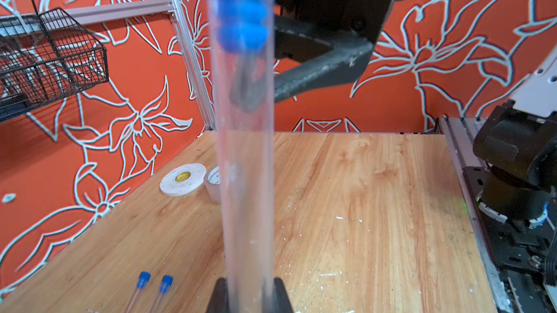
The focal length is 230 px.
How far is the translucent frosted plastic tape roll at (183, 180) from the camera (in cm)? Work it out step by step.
Physical size ≈ 12.2 cm
Opposite edges: (161, 190), (206, 169)
Size in the image = √((206 − 161)² + (190 − 169)²) = 50 px
Distance from the camera = focal length × physical size ÷ size in the image = 230 × 12.2 ÷ 50 = 56.1 cm
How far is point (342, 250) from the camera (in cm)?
34.9
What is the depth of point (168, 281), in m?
0.362
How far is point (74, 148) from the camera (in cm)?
53.2
